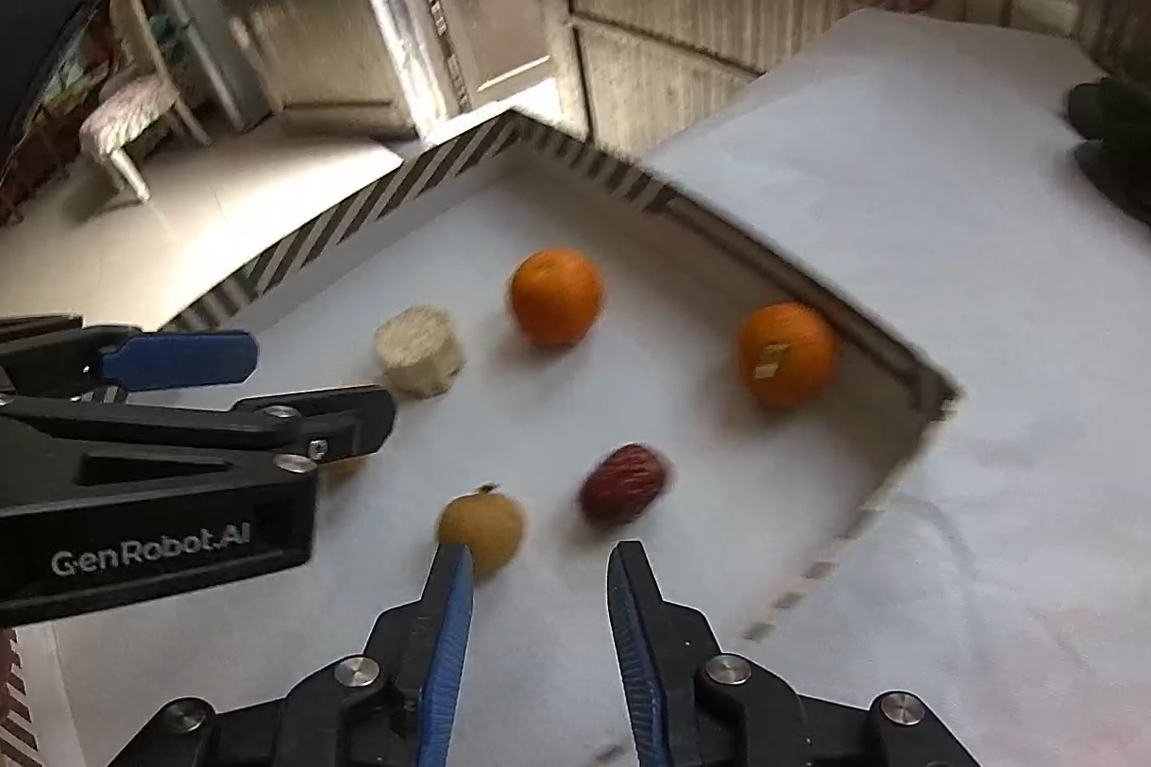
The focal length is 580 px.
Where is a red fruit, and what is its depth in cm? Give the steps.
Position in the image: (632, 477)
Endpoints: (588, 520), (657, 452)
Span in pixels = √((657 - 588)² + (520 - 452)²) = 97 px
Actual span ≈ 2.7 cm
Distance from the camera = focal length · actual span / span in pixels = 580 · 2.7 / 97 = 16.1 cm
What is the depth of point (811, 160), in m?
0.25
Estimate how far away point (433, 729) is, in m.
0.07
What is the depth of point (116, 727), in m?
0.16
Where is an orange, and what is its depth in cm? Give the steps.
Position in the image: (553, 291)
Endpoints: (555, 248), (555, 345)
Span in pixels = 345 - 248 = 97 px
Actual span ≈ 3.4 cm
Distance from the camera = focal length · actual span / span in pixels = 580 · 3.4 / 97 = 20.3 cm
